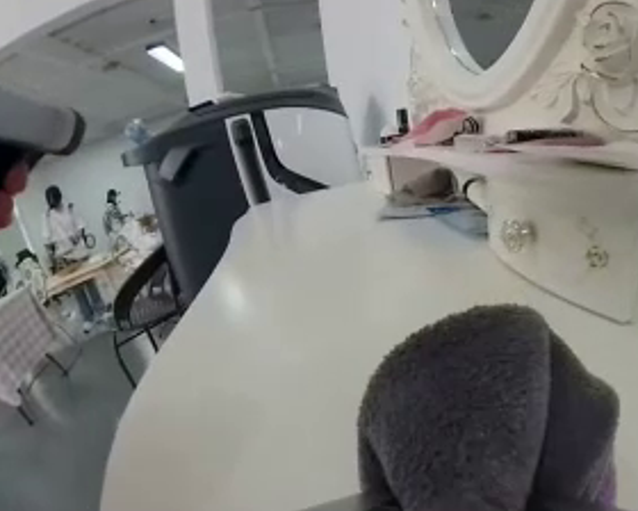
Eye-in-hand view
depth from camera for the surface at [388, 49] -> Around 996mm.
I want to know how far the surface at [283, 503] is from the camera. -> 126mm or so.
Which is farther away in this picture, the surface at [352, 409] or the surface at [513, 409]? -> The surface at [352, 409] is deeper.
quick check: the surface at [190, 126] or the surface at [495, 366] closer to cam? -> Looks like the surface at [495, 366].
